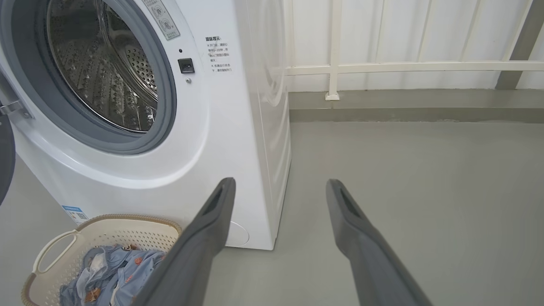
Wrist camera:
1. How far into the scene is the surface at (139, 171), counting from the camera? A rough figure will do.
Close to 51 cm.
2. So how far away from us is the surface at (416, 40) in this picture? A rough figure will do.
I'd estimate 105 cm.
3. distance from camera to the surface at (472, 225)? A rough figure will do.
Around 59 cm.
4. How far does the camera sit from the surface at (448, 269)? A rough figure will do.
The camera is 51 cm from the surface at (448, 269).
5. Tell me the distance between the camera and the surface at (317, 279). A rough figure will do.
About 53 cm.
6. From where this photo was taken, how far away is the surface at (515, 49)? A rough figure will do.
It's roughly 100 cm from the lens.
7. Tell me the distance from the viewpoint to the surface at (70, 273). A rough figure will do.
Its depth is about 51 cm.
